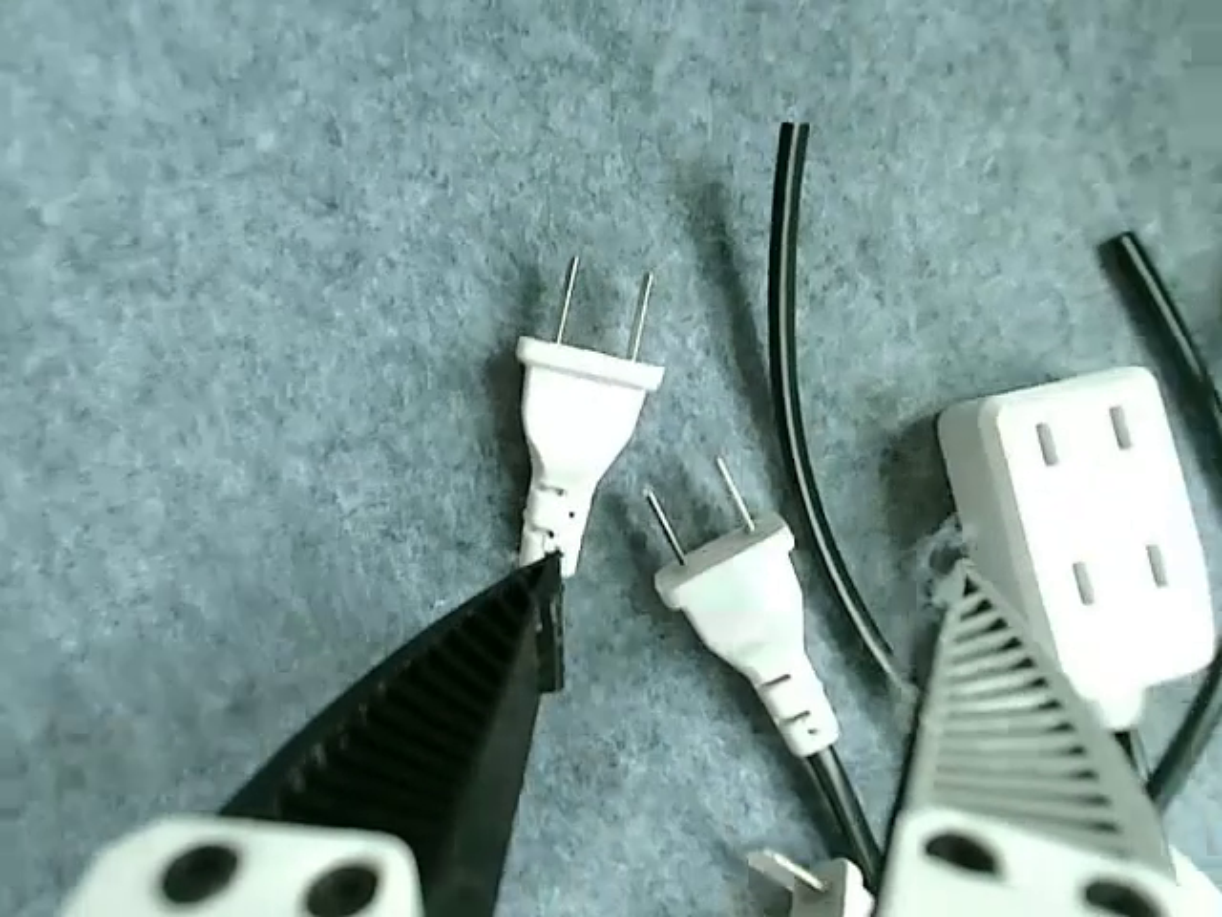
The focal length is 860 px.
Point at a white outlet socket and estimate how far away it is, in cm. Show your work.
Location: (1085, 530)
Edges: (1043, 384), (1129, 730)
Span in pixels = √((1129 − 1043)² + (730 − 384)²) = 357 px
Physical span ≈ 5.5 cm
Distance = focal length × physical span ÷ span in pixels = 860 × 5.5 ÷ 357 = 13.2 cm
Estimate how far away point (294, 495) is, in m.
0.148
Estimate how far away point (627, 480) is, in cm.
14.9
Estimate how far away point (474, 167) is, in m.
0.147
